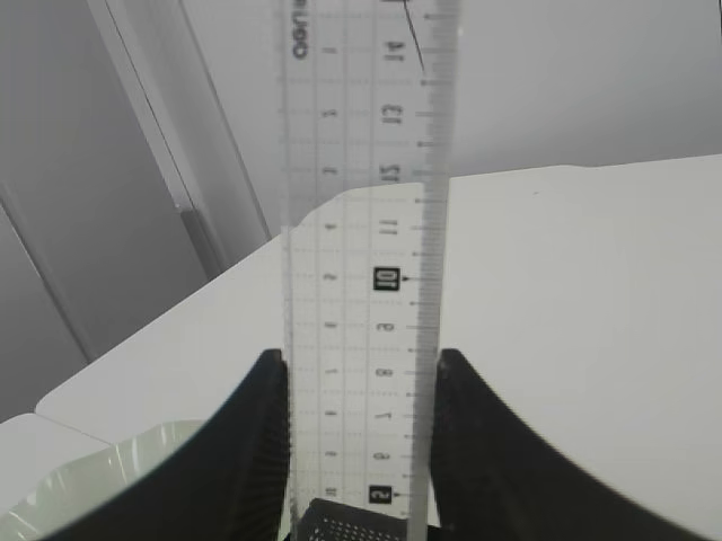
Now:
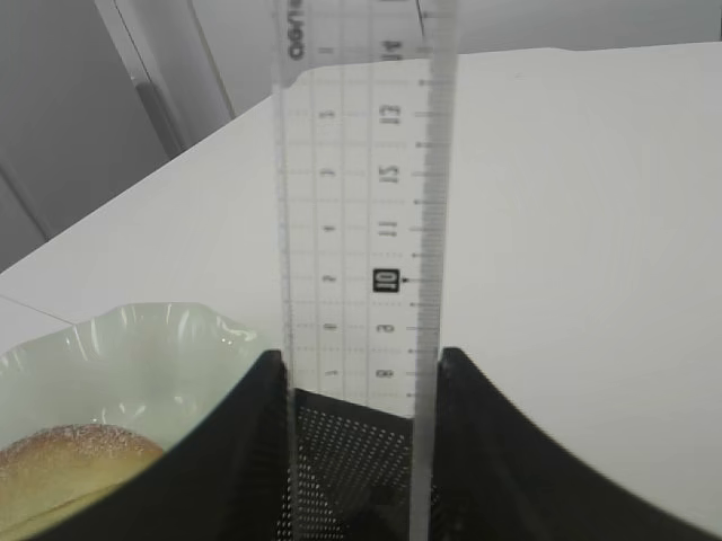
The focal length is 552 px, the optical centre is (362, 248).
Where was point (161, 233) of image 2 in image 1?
[200, 352]
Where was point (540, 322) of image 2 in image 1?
[573, 434]
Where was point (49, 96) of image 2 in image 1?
[101, 226]
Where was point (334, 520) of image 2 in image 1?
moved
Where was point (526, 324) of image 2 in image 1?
[558, 435]
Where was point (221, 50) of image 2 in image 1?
[259, 178]
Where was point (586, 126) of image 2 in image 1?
[603, 237]
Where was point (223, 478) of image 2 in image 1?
on the gripper
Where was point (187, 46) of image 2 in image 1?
[228, 177]
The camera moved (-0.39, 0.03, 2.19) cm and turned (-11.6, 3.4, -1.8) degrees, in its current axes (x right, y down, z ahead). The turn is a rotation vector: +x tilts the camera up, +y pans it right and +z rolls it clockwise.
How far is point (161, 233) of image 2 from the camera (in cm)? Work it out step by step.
In image 1: (200, 352)
Lens distortion: small
With the camera's turn undone = (200, 352) rotated by (11.6, -3.4, 1.8) degrees = (165, 234)
Parallax in x = 165 − 161 = 4 px, too small to triangulate
Depth by eye ≈ 57.1 cm
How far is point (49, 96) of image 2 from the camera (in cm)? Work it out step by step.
In image 1: (101, 226)
Lens distortion: small
With the camera's turn undone = (101, 226) rotated by (11.6, -3.4, 1.8) degrees = (53, 100)
Parallax in x = 53 − 49 = 4 px, too small to triangulate
Depth by eye ≈ 105.5 cm
